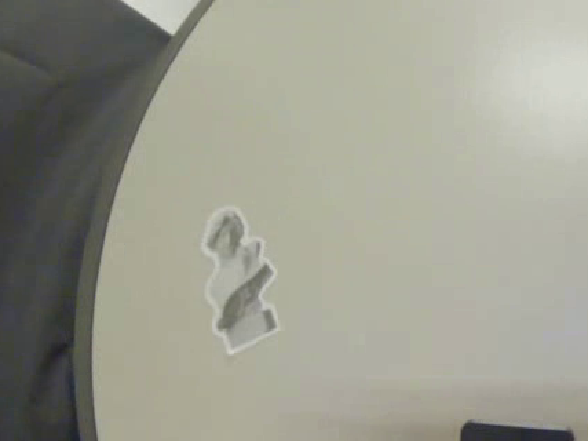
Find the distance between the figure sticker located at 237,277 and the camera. 7.6 inches
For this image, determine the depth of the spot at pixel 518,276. 5.3 inches
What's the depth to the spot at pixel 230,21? 10.6 inches
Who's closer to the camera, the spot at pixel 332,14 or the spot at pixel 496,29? the spot at pixel 496,29
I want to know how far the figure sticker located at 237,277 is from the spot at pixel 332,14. 6.4 inches
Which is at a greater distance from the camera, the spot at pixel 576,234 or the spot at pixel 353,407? the spot at pixel 353,407
